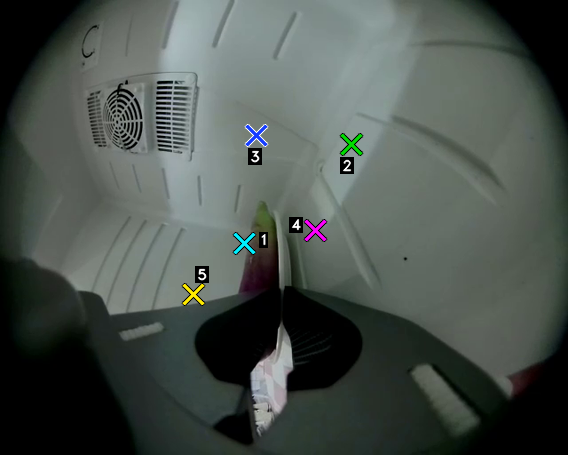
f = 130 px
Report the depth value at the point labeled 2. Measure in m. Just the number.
0.091
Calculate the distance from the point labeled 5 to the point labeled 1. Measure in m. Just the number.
0.122
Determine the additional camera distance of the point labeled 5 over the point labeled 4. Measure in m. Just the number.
0.037
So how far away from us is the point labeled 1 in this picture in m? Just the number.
0.246
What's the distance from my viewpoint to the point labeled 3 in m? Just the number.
0.135
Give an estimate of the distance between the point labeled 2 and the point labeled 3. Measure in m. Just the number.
0.104
